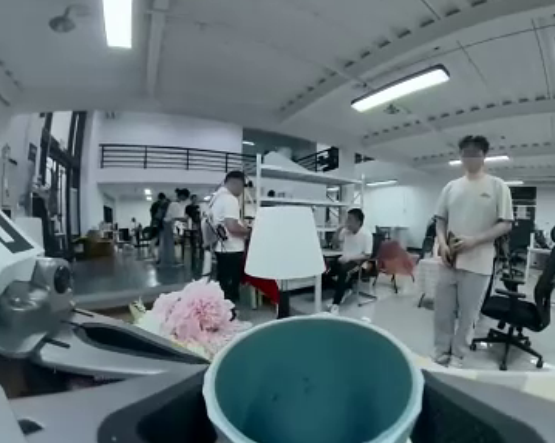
Work out how far the spot at pixel <282, 84> is from the teal cup at <311, 405>.
[a] 5.54 metres
[b] 3.47 metres
b
depth of the spot at pixel <398, 148>
[a] 10.13 metres
[b] 4.89 metres
[c] 7.04 metres
[d] 14.59 metres
b
For the spot at pixel <438, 355> and the teal cup at <311, 405>, how much farther from the camera is the first?
[a] 1.28 metres
[b] 0.40 metres
[c] 0.59 metres
[d] 0.87 metres
a
How far off is the spot at pixel <275, 45> from whoever took this picture?
[a] 3.28 metres
[b] 2.21 metres
[c] 4.88 metres
b
Tell me the distance from the viewpoint to the spot at pixel <291, 221>.
[a] 0.56 metres
[b] 0.39 metres
a
Estimate how far from the lens the spot at pixel <282, 84> is.
[a] 2.98 metres
[b] 13.73 metres
[c] 6.40 metres
a
Which sits further from the lens, the spot at pixel <317, 257> or the spot at pixel <204, 110>?
[a] the spot at pixel <317, 257>
[b] the spot at pixel <204, 110>
b
Work out how far the spot at pixel <438, 355> is from the spot at pixel <204, 110>.
[a] 2.40 metres
[b] 4.17 metres
[c] 1.38 metres
[d] 0.80 metres
b
